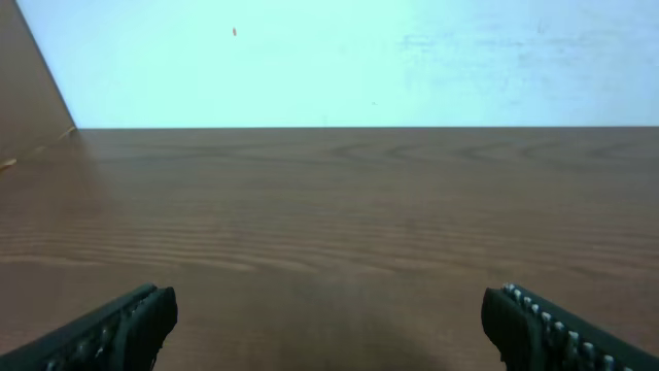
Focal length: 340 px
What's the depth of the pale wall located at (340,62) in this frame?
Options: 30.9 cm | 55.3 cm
55.3 cm

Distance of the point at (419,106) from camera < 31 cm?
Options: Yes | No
No

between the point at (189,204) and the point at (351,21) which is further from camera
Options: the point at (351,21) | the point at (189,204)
the point at (351,21)

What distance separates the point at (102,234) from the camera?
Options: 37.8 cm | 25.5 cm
37.8 cm

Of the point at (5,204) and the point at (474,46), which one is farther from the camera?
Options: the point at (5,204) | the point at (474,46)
the point at (474,46)

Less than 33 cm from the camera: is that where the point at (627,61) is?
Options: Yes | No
No

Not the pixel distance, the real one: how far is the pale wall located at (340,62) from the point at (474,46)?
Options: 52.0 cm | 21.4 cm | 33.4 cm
21.4 cm

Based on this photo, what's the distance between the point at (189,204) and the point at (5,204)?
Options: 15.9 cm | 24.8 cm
24.8 cm

